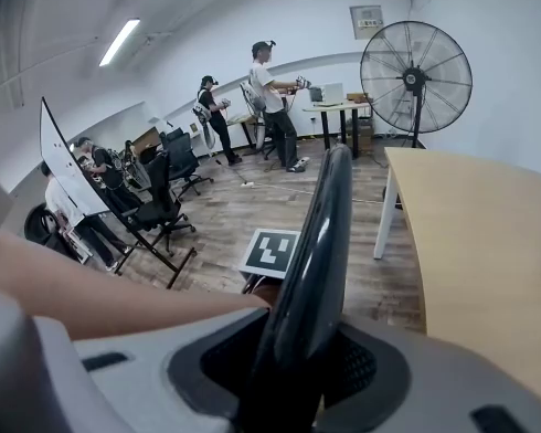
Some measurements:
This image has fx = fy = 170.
Operator: For this image, determine the depth of the chair at (184, 158).
1. 84 cm
2. 153 cm
3. 278 cm
Robot: 3
Operator: For this image, determine the depth of the point at (190, 286).
1. 138 cm
2. 266 cm
Robot: 1
Operator: For this image, determine the depth of the point at (236, 231).
1. 176 cm
2. 311 cm
Robot: 1
Operator: For this image, determine the depth of the point at (382, 299).
1. 83 cm
2. 142 cm
Robot: 1
